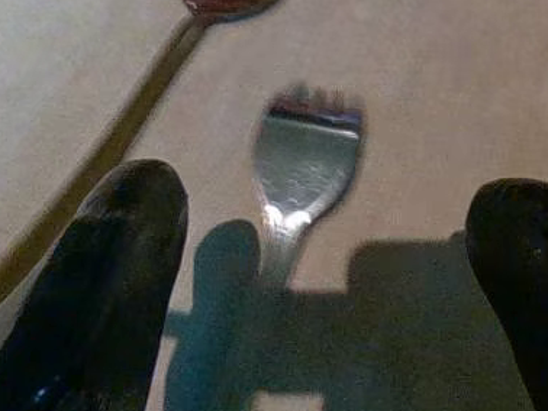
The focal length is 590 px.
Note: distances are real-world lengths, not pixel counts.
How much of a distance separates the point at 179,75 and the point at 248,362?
97 millimetres

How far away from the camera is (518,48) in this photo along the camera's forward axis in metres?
0.20

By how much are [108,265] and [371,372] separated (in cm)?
7.5

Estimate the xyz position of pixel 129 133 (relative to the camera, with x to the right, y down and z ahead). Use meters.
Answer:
(-0.042, -0.021, 0.169)

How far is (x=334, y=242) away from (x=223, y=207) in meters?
0.03

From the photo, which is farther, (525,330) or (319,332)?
(319,332)

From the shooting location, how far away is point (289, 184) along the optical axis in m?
0.16

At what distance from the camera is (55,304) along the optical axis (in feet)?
0.22

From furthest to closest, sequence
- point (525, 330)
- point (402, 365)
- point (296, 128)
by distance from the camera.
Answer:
point (296, 128) > point (402, 365) > point (525, 330)

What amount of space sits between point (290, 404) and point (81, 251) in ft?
0.22

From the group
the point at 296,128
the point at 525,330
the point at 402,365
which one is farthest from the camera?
the point at 296,128

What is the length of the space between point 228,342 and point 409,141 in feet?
0.26

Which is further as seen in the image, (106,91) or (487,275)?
(106,91)

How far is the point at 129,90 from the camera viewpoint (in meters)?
0.18

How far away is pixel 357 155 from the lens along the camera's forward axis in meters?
0.16

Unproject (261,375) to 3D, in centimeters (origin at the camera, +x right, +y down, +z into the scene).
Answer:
(-0.3, 3.5, 12.7)

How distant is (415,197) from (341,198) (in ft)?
0.07

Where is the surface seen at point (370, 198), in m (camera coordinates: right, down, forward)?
(0.026, -0.002, 0.155)

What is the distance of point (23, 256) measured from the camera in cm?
14.3

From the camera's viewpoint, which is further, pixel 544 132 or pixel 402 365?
pixel 544 132

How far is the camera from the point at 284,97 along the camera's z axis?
0.586 feet

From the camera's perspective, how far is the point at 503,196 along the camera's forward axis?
0.309 ft

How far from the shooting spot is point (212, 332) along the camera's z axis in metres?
0.13
